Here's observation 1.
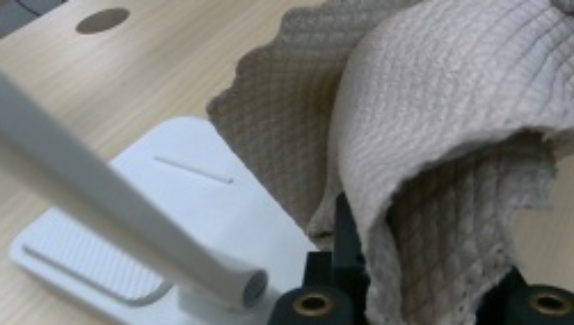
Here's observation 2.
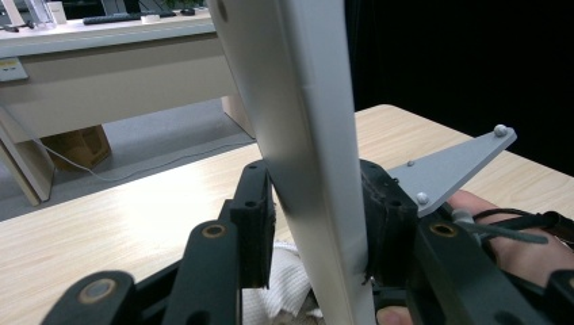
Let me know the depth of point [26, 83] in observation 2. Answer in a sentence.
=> Looking through the camera, point [26, 83] in observation 2 is about 1220 millimeters away.
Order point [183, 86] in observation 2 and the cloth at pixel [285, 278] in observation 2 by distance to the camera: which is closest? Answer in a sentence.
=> The nearer to the camera, of point [183, 86] in observation 2 and the cloth at pixel [285, 278] in observation 2, is the cloth at pixel [285, 278] in observation 2.
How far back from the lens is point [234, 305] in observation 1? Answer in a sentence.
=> The camera is separated from point [234, 305] in observation 1 by 166 millimeters.
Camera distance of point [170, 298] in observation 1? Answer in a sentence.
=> Looking through the camera, point [170, 298] in observation 1 is about 206 millimeters away.
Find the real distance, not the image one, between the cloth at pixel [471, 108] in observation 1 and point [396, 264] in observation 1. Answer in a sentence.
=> The real-world distance between the cloth at pixel [471, 108] in observation 1 and point [396, 264] in observation 1 is approximately 26 millimeters.
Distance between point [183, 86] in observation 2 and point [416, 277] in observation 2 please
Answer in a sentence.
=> The 3D distance between point [183, 86] in observation 2 and point [416, 277] in observation 2 comes to 1649 millimeters.
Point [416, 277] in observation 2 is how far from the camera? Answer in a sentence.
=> Looking through the camera, point [416, 277] in observation 2 is about 73 millimeters away.
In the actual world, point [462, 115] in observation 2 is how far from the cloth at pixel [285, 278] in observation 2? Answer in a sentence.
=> Going straight from point [462, 115] in observation 2 to the cloth at pixel [285, 278] in observation 2 covers 1182 millimeters.
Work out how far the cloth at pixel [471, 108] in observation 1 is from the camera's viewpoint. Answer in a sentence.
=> Looking through the camera, the cloth at pixel [471, 108] in observation 1 is about 67 millimeters away.
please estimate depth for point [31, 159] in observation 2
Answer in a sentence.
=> The depth of point [31, 159] in observation 2 is 1441 millimeters.
